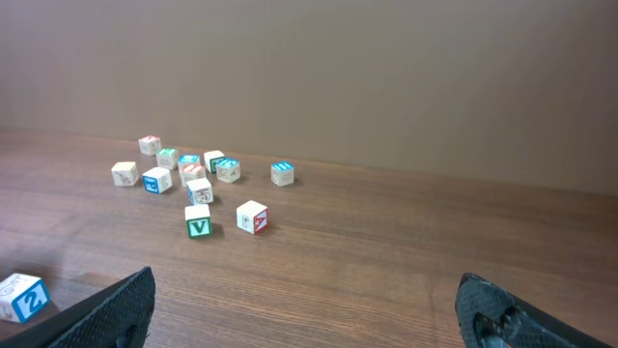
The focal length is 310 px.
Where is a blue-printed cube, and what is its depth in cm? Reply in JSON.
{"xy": [24, 295], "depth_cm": 27.5}
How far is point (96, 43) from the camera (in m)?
0.614
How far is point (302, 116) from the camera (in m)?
0.595
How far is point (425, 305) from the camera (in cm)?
31.4
